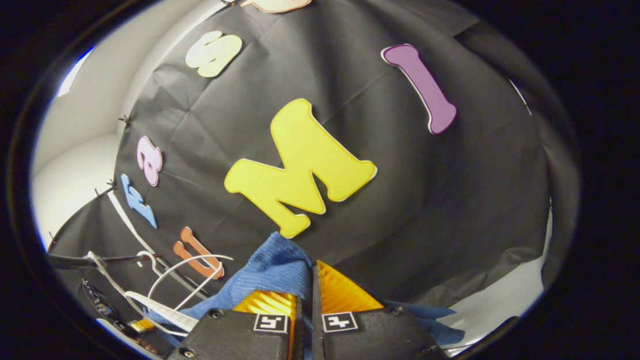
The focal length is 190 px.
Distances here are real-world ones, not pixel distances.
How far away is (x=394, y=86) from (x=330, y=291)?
47.6 cm

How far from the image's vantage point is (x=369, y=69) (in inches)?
14.52

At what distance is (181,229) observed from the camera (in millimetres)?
575

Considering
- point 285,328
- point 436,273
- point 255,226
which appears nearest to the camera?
point 285,328

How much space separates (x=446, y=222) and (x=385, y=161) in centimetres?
34.1

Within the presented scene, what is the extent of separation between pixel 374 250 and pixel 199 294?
98.9 cm

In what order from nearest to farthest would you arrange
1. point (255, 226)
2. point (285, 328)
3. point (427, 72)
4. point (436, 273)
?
point (285, 328), point (427, 72), point (255, 226), point (436, 273)

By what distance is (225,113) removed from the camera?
0.431 meters

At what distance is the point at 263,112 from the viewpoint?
1.385ft

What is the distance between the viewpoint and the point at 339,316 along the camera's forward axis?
5.9 centimetres

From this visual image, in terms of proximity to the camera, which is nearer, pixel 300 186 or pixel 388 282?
pixel 300 186

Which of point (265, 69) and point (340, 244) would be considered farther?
point (340, 244)

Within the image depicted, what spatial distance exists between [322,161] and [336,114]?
0.132 m

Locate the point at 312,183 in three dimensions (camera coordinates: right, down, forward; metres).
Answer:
(-0.017, 0.009, 0.453)

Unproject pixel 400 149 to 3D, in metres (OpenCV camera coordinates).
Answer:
(0.198, -0.087, 0.419)

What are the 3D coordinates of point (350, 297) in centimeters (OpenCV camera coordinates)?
(1.8, 7.2, 8.0)

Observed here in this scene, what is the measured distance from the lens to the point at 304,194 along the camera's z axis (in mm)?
463

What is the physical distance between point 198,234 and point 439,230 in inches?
34.55

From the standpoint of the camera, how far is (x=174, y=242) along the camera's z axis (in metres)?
0.614

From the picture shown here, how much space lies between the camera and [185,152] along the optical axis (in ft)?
1.556

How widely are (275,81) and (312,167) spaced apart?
270mm

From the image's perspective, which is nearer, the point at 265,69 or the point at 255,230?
the point at 265,69

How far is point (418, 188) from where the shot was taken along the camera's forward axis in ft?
1.475
